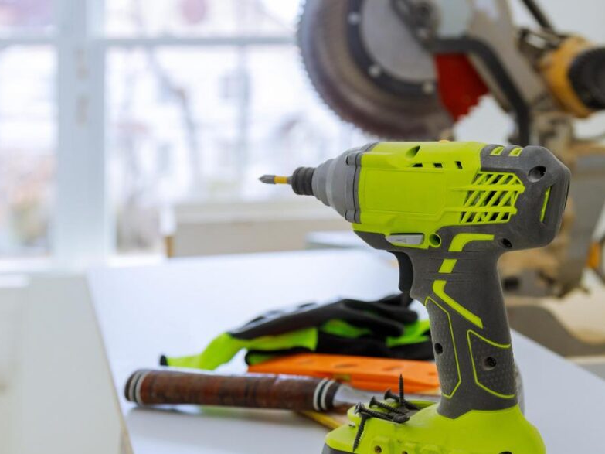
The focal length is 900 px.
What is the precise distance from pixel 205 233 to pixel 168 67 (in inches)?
30.3

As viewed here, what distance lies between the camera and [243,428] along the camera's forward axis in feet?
2.81

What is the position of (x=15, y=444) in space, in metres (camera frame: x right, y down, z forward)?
(-0.70, 0.53, 2.23)

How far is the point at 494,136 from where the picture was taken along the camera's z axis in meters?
2.98

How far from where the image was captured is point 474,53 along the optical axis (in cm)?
154

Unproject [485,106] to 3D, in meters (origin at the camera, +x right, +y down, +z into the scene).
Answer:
(0.61, -0.40, 2.96)

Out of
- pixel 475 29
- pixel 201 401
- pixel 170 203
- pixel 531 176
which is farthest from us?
pixel 170 203

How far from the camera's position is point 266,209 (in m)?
2.96

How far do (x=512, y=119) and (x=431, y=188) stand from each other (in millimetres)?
1009

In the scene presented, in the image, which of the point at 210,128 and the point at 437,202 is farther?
the point at 210,128

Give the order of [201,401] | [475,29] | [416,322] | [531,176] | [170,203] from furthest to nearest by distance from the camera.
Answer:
[170,203], [475,29], [416,322], [201,401], [531,176]

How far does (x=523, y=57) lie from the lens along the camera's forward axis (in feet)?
5.18

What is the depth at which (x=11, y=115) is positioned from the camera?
295 cm

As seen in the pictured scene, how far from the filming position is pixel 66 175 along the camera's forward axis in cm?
293

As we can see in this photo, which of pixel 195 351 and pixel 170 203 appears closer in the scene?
pixel 195 351

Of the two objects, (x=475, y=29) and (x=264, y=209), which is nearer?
(x=475, y=29)

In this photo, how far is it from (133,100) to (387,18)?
162 centimetres

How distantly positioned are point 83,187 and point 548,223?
246 cm

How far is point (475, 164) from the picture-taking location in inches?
26.4

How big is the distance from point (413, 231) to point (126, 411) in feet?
1.25

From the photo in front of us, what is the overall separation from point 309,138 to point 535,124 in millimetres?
1594

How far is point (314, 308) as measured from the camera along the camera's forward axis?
1033 mm

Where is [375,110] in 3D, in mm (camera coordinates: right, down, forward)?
(130, -208, 1616)
